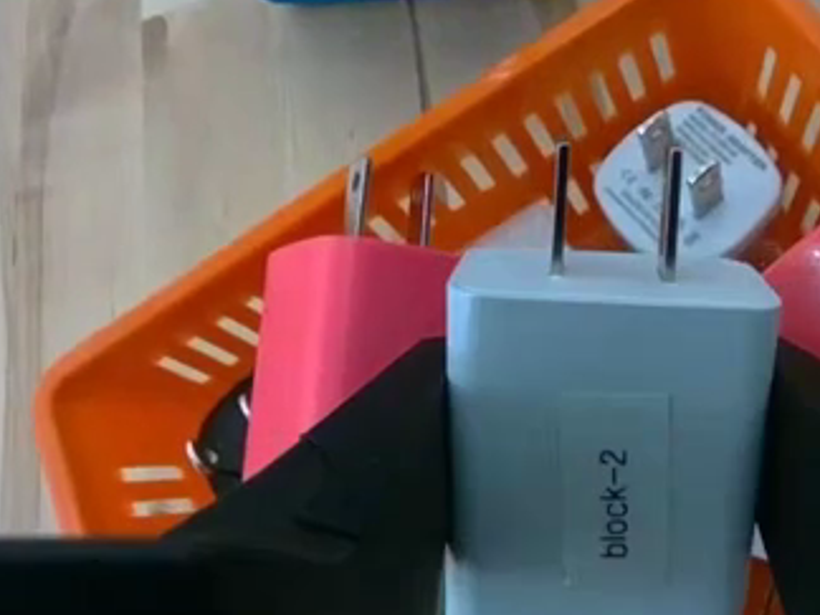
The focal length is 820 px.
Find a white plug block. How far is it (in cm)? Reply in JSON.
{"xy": [608, 363], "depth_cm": 8.4}
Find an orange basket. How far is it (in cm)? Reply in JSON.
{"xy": [709, 34], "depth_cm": 15.0}
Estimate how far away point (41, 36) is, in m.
0.26
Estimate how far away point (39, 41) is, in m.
0.26
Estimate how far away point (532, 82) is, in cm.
14.5
